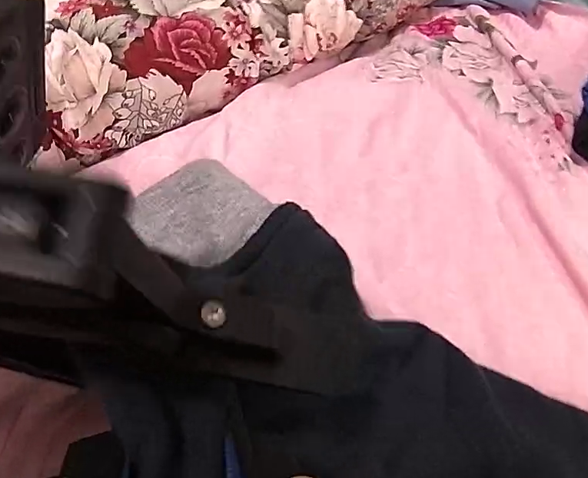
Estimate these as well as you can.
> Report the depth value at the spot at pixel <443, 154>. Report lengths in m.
The spot at pixel <443, 154> lies at roughly 0.315 m from the camera.
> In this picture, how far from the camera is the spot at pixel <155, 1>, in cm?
The spot at pixel <155, 1> is at a depth of 31.0 cm.
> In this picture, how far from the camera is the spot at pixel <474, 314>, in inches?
The spot at pixel <474, 314> lies at roughly 8.6 in from the camera.
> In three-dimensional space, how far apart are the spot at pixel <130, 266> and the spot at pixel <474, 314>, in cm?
Straight-line distance, the spot at pixel <130, 266> to the spot at pixel <474, 314>: 18.6 cm.
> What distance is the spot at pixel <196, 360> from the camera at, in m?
The depth of the spot at pixel <196, 360> is 0.107 m.
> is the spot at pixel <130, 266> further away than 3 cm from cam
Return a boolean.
true
